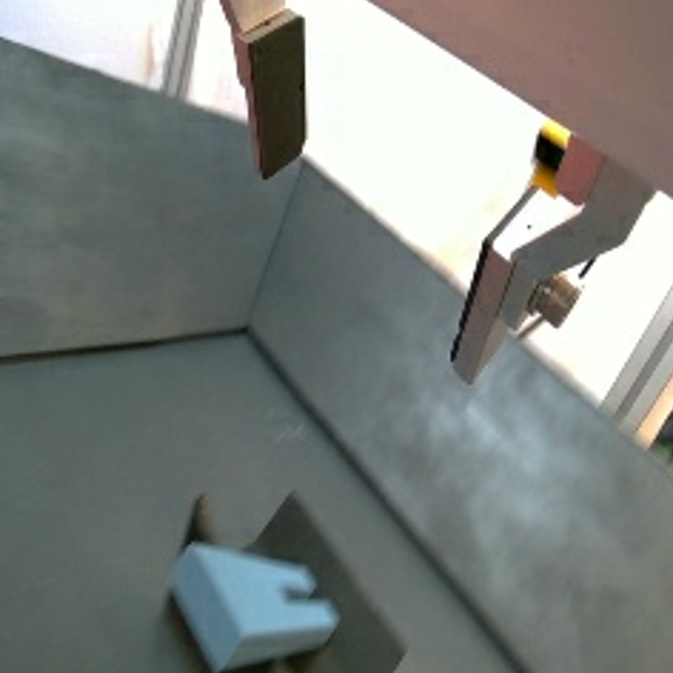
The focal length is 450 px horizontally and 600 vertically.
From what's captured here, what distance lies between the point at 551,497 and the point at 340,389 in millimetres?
226

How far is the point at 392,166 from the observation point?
0.672 meters

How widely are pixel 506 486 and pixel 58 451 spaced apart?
15.32 inches

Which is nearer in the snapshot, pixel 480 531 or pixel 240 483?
pixel 240 483

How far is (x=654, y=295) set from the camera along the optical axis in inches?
19.47

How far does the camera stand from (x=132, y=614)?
0.905ft

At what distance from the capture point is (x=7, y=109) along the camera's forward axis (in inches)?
14.70

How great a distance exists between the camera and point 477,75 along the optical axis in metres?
0.594

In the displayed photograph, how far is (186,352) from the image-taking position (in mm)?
484

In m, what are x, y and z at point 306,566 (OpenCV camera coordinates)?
(-0.022, 0.128, 0.332)

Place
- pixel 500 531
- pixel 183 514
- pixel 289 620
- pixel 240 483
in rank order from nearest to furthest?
pixel 289 620 → pixel 183 514 → pixel 240 483 → pixel 500 531

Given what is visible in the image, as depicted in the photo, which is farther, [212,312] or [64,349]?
[212,312]

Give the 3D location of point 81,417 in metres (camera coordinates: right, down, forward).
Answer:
(-0.207, 0.049, 0.360)

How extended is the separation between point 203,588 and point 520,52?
18.7 cm

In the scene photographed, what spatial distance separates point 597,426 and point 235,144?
478 millimetres

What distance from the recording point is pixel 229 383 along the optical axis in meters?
0.479

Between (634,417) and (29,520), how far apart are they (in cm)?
55.4

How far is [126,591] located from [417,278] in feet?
1.287

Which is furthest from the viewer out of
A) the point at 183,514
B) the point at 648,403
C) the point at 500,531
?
the point at 648,403

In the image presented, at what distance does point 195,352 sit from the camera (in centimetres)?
49.0

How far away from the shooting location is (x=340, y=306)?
545mm

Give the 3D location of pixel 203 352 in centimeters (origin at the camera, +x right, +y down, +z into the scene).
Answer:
(-14.8, 1.3, 49.8)

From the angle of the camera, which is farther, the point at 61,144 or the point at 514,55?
the point at 61,144
